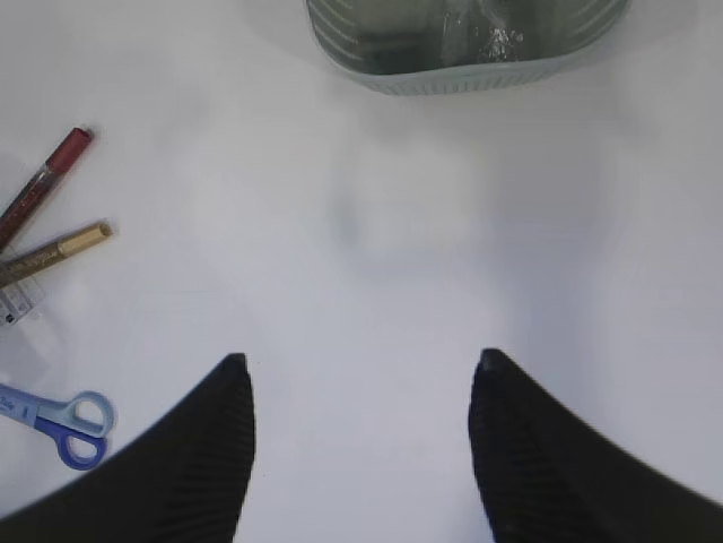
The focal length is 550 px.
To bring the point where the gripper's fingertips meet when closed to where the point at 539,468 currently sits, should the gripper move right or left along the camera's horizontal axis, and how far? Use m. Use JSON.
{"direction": "right", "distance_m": 0.027}

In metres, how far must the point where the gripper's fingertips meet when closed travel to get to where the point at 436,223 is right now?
0.23

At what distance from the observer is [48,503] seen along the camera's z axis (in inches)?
2.63

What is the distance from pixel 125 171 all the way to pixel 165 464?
0.34 meters

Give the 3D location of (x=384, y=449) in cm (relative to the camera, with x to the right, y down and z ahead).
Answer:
(1.3, 12.8, 35.7)

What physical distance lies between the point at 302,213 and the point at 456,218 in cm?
9.9

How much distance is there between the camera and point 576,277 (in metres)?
0.33

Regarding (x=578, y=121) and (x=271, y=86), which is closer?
(x=578, y=121)

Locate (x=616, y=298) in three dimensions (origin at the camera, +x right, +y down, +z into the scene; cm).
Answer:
(14.9, 2.8, 33.0)

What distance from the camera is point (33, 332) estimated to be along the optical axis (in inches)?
15.56

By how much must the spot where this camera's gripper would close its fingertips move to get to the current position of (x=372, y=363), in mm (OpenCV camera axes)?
(7, 47, 235)

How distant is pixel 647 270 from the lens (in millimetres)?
327

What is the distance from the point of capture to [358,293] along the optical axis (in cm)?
35.6

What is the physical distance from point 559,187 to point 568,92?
5.6 centimetres

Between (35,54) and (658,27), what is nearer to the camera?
(658,27)

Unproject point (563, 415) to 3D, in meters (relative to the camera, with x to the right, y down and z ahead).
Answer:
(0.032, 0.027, 0.091)

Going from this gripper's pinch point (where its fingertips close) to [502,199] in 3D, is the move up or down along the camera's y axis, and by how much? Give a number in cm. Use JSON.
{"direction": "up", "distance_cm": 5.7}

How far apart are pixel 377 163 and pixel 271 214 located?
77mm

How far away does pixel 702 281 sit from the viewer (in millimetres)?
322

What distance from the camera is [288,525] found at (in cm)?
37.0

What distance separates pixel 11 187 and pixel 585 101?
0.39 metres

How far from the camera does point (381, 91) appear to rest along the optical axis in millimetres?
319

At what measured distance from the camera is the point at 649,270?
1.072 feet

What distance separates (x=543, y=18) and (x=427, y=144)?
0.10m
